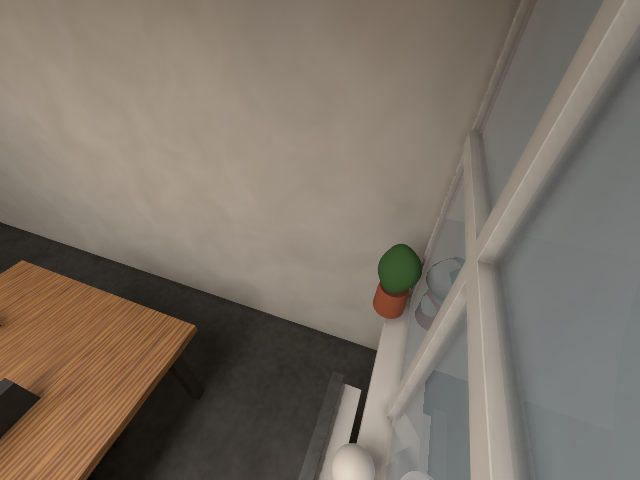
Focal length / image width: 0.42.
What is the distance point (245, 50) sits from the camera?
1163 millimetres

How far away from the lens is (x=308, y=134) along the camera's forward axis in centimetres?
130.4

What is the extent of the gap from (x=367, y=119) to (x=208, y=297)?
218.8 cm

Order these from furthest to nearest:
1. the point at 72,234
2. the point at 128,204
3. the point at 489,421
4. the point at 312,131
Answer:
the point at 72,234
the point at 128,204
the point at 312,131
the point at 489,421

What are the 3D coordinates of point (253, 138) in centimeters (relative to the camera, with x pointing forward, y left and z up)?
(141.9, 33.2, 50.6)

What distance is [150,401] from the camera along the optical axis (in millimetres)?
1998

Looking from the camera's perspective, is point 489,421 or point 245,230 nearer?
point 489,421

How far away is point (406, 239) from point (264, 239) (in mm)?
917

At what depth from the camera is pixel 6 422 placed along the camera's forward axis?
1.191 metres

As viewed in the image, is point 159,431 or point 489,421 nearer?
point 489,421

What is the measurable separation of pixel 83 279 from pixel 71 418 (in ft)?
6.586

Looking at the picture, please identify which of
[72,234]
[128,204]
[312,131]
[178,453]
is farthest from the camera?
[72,234]

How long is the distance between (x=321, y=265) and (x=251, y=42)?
1.234m

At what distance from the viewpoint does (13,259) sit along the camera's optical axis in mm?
2957

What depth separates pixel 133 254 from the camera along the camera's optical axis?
271.4cm

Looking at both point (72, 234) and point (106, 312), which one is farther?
point (72, 234)

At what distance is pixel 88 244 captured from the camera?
2925mm

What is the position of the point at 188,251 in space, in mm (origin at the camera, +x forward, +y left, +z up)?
(2330, 1077, -94)

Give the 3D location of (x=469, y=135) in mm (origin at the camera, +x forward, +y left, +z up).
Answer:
(842, -442, 309)

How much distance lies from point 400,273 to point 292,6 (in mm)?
1048

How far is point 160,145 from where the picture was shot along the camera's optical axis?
167.2 centimetres

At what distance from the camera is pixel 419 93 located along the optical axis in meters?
1.047

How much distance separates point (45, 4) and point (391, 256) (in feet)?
6.502
